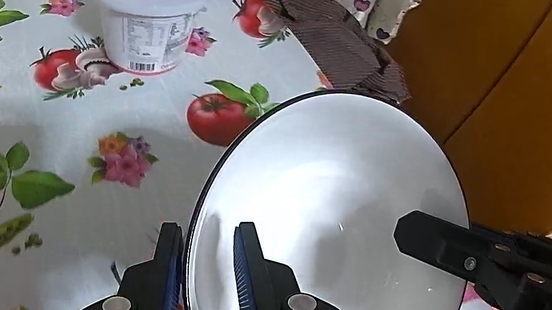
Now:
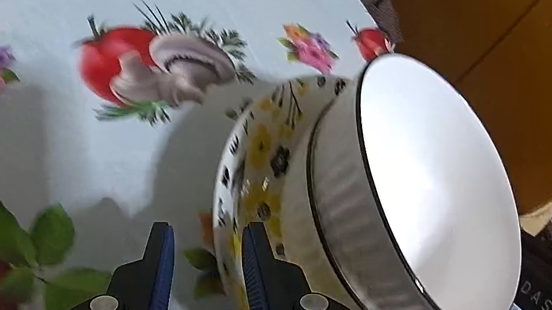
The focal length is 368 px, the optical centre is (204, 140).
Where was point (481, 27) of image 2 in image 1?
[486, 58]
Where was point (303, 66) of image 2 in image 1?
hidden
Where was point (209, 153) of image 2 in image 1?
out of view
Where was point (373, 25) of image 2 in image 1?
hidden
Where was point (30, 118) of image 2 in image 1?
out of view
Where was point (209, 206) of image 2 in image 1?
out of view
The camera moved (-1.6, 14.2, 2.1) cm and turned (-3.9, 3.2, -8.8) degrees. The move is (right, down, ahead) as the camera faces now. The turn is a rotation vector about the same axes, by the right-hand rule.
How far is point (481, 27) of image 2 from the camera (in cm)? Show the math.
Same point in image 1: (486, 58)
Lens distortion: too large to triangulate
Depth by eye ≈ 69.7 cm
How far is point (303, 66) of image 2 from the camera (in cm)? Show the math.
Same point in image 1: hidden, so can't triangulate
Depth by eye ≈ 27.1 cm
